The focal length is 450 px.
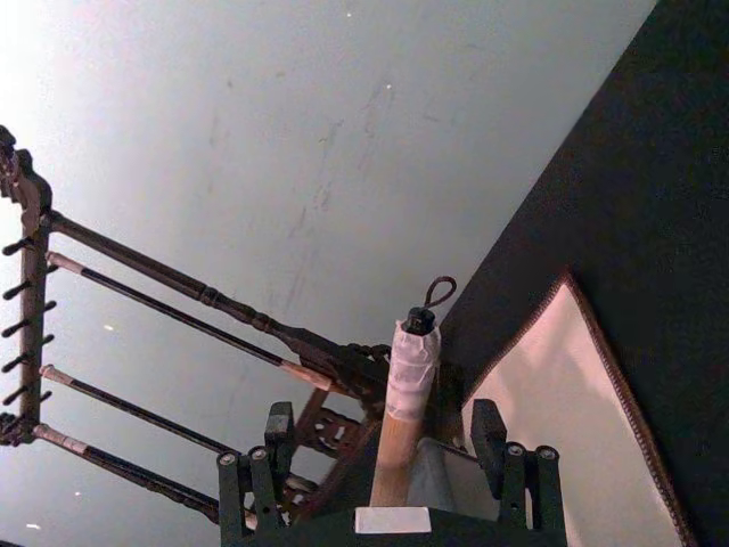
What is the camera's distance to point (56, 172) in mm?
472

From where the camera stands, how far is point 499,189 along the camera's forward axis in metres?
0.41

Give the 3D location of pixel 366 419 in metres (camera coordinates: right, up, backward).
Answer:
(0.003, -0.114, -0.351)

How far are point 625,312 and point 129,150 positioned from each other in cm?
45.2

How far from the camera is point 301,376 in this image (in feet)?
1.05

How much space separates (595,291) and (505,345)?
0.289ft

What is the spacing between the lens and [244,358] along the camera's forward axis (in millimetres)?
570

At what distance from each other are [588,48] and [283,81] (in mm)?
249

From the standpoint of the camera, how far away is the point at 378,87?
38.3 cm

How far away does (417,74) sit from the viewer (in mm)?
373

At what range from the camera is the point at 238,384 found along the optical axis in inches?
23.43

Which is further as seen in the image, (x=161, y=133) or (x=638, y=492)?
(x=161, y=133)

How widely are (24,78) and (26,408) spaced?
1.030 feet

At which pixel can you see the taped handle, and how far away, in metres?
(409,369), 0.137 metres

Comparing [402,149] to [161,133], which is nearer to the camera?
[402,149]

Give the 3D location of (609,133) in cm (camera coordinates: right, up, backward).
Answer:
(16.9, 9.5, -30.2)

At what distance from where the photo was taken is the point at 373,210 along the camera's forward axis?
1.443 ft

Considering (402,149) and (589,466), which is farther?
(402,149)
